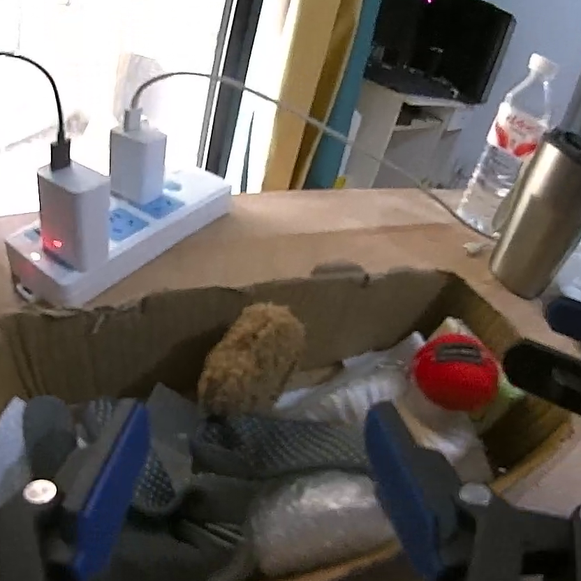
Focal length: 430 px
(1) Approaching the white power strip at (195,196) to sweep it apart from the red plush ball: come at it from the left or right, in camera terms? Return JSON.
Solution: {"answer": "right"}
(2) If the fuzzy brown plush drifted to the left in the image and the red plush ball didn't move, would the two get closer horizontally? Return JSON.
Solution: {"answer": "no"}
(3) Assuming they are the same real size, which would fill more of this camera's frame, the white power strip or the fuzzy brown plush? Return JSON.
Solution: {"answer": "the fuzzy brown plush"}
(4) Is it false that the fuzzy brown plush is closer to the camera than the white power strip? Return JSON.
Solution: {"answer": "no"}
